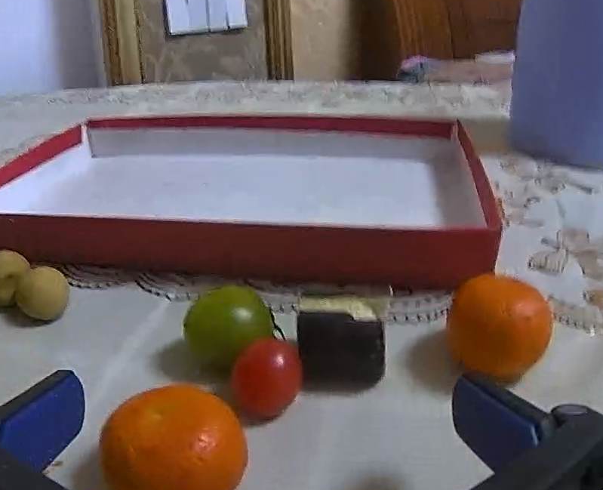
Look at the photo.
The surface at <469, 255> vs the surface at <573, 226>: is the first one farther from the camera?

no

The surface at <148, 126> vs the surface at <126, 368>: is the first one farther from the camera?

yes

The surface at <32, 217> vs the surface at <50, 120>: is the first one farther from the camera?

no

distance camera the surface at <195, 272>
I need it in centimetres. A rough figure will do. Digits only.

29

